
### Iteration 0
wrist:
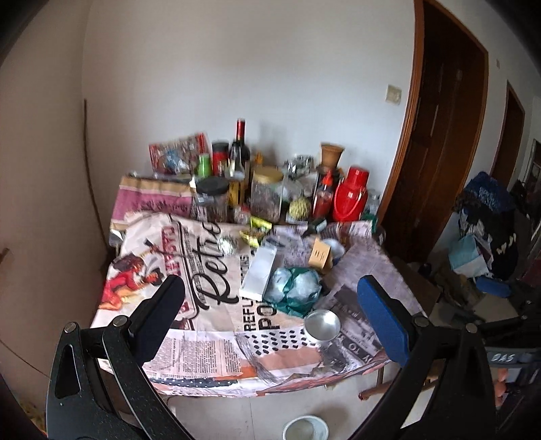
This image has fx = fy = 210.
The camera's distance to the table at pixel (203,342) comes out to 31.3 cm.
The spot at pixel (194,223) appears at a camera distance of 51.6 cm.

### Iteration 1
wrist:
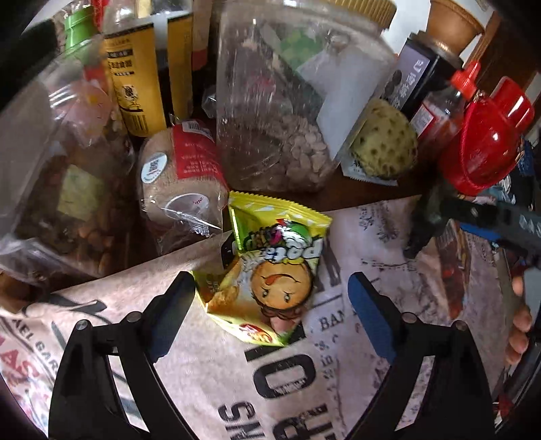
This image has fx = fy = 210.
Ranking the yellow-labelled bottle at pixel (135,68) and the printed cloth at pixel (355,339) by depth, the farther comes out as the printed cloth.
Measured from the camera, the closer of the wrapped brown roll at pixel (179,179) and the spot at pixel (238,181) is the wrapped brown roll at pixel (179,179).
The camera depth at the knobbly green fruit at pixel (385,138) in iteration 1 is 14.8 cm.

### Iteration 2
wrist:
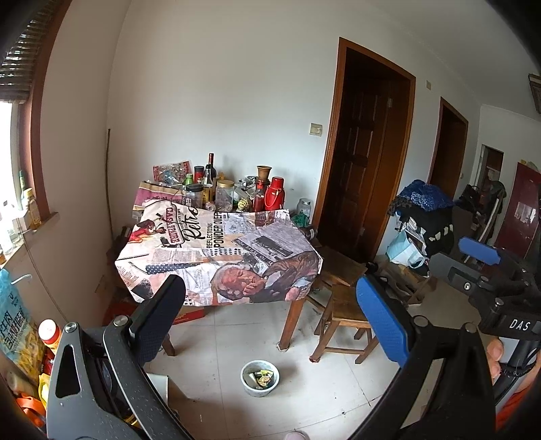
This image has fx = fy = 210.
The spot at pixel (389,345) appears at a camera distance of 7.2 cm.
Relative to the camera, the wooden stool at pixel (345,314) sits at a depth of 84.6 cm.
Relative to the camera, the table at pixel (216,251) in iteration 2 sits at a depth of 73.9 cm.
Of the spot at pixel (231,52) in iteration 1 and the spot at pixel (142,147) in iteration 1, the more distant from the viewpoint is the spot at pixel (142,147) in iteration 1.
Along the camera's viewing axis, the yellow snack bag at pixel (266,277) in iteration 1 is 11.2 cm out.
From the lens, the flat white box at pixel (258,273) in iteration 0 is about 44.7 cm away.
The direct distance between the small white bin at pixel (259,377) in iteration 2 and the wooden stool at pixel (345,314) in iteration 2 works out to 52.3 cm.
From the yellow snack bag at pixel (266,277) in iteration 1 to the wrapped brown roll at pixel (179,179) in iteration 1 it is 7.1 cm.
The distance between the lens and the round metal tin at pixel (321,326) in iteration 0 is 35.8 cm.
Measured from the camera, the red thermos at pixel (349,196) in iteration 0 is 58.9 cm away.
